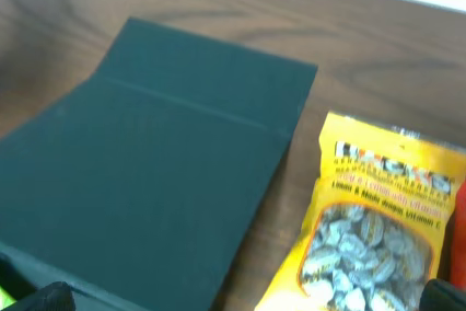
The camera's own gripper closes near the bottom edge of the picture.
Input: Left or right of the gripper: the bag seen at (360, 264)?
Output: right
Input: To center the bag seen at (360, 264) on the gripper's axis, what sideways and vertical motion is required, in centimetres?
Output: right: 7.9, down: 7.9
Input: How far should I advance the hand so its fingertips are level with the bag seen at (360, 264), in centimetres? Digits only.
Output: 12.1
